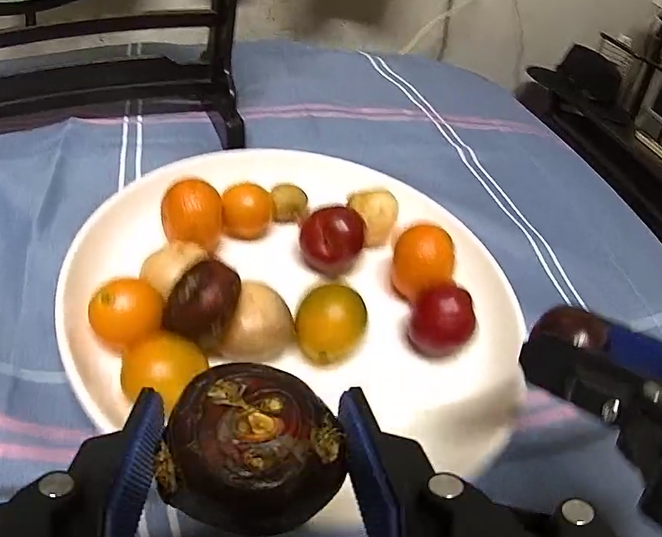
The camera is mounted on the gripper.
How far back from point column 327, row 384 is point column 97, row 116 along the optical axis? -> 0.15 meters.
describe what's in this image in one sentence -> A gripper holds a dark round item over a white plate of assorted small round produce, on a table with a blue striped cloth.
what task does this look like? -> Picking or placing produce
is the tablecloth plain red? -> No, it's blue with white and pink stripes.
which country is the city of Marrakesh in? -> Morocco
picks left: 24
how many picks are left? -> There are 24 picks left.
